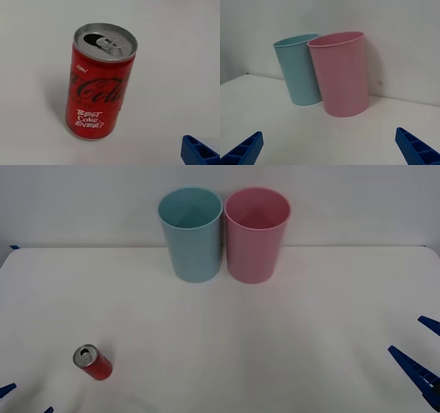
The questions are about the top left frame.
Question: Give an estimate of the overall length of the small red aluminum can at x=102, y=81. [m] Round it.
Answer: 0.11 meters.

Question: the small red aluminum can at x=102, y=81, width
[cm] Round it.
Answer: Somewhere near 5 centimeters.

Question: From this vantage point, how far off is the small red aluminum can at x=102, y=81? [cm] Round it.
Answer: The camera is 22 centimeters from the small red aluminum can at x=102, y=81.

